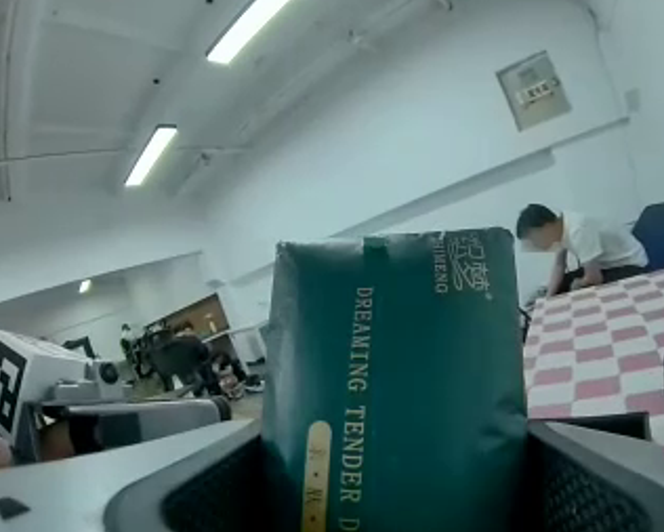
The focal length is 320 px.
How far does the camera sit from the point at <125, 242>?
4.18m.

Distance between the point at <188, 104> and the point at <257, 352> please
3.40m.

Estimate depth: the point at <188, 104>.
3.08m.

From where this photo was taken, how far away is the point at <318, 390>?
0.09m.

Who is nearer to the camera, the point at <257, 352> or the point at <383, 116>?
The point at <383, 116>.

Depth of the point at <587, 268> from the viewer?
1.36m.

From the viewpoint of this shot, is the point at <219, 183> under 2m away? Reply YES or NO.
NO.

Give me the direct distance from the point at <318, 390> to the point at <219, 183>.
5.05m.

